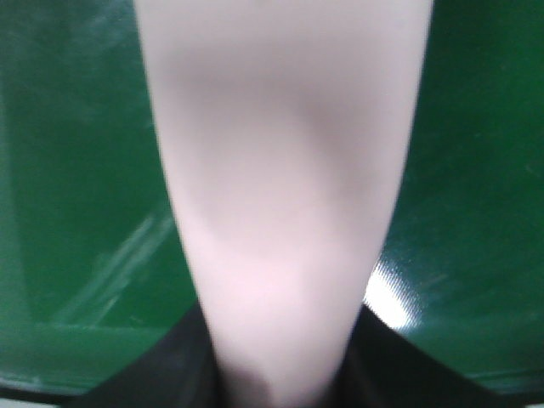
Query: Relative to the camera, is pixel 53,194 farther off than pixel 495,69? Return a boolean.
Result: true
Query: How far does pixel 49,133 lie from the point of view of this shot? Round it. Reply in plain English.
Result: Roughly 6in from the viewpoint.
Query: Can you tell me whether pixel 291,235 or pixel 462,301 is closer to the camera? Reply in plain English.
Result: The nearer one is pixel 291,235.
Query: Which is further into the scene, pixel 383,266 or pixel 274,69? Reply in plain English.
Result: The farther one is pixel 383,266.
